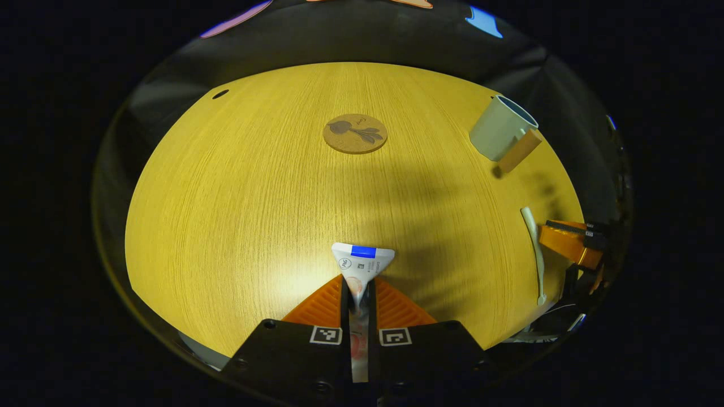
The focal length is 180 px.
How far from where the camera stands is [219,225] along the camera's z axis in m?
0.150

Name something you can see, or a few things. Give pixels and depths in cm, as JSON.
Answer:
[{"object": "table", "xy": [237, 186], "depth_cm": 17.0}, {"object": "toothpaste", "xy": [362, 262], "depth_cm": 13.1}]

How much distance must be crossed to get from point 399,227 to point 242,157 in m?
0.210

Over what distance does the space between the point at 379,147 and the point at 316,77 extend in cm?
27.2

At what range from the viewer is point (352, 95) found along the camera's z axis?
0.251m

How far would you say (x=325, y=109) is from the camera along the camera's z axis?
230mm

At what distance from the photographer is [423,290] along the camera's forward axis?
0.142 metres

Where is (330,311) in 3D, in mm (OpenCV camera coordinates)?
(-19, 71, 88)

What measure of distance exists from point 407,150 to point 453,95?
29.0cm

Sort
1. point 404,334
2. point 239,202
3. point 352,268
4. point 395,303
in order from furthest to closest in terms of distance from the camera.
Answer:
point 239,202
point 352,268
point 395,303
point 404,334

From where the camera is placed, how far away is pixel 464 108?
285 mm

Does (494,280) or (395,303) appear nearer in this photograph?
(395,303)

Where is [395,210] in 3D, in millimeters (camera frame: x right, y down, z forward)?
(31, 6, 172)

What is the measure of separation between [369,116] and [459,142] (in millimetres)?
136

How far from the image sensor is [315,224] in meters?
0.161

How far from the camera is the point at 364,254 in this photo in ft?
0.439

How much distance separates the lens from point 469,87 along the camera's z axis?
0.373 m

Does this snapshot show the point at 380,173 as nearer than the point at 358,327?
No
